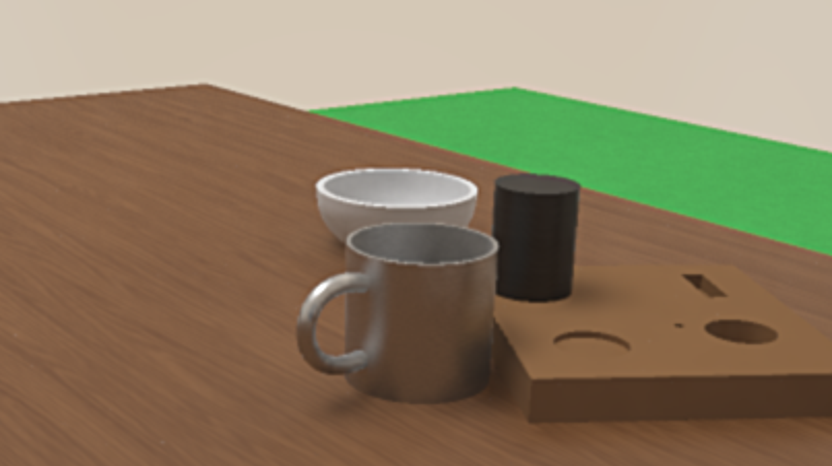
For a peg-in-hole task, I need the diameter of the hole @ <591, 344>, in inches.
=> 1.6in.
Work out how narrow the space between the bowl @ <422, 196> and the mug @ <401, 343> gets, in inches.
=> 6.1in.
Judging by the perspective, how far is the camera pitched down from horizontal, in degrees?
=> 16°.
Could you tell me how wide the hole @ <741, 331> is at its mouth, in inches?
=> 1.6in.
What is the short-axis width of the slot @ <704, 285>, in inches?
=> 0.6in.
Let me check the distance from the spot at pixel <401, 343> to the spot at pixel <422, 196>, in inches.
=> 13.4in.
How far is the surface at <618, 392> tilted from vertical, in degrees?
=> 0°.
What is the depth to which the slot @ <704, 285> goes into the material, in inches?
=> 0.4in.
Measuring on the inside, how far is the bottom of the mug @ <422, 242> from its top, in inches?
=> 2.7in.
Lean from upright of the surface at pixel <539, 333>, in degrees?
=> 90°.
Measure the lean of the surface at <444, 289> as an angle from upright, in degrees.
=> 0°.
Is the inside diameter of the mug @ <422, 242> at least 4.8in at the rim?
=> No.
